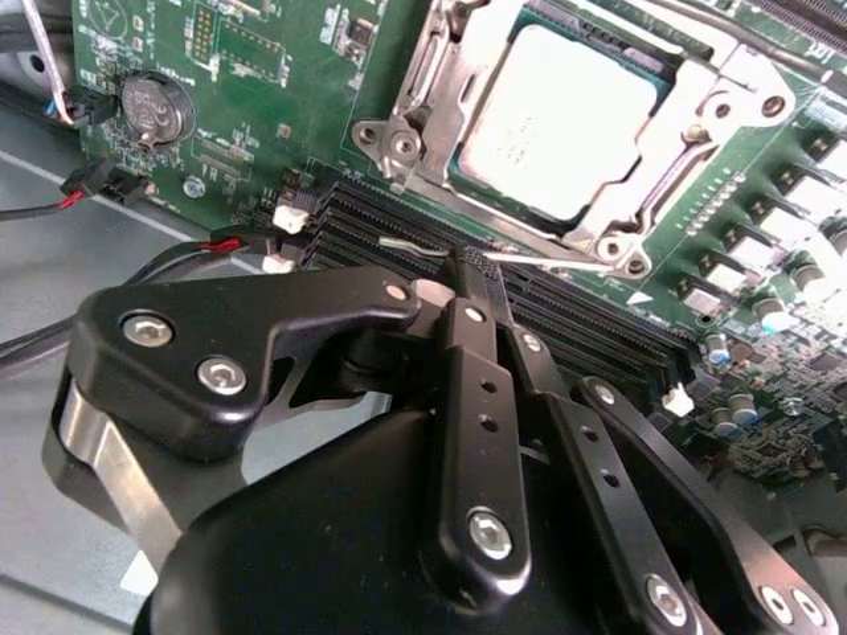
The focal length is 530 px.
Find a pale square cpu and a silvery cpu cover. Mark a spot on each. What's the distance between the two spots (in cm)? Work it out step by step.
Pale square cpu: pixel (559, 117), depth ≈ 13.6 cm
Silvery cpu cover: pixel (428, 82), depth ≈ 13.9 cm
Difference in the image plane ≈ 3.6 cm
Depth difference = 13.9 - 13.6 = 0.3 cm
Distance = √(difference in the image plane² + depth difference²) = √(3.6² + 0.3²) = 3.6 cm
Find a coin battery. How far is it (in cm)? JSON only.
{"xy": [150, 106], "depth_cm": 16.2}
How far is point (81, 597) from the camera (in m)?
0.110
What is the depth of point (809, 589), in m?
0.084
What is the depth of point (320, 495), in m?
0.067
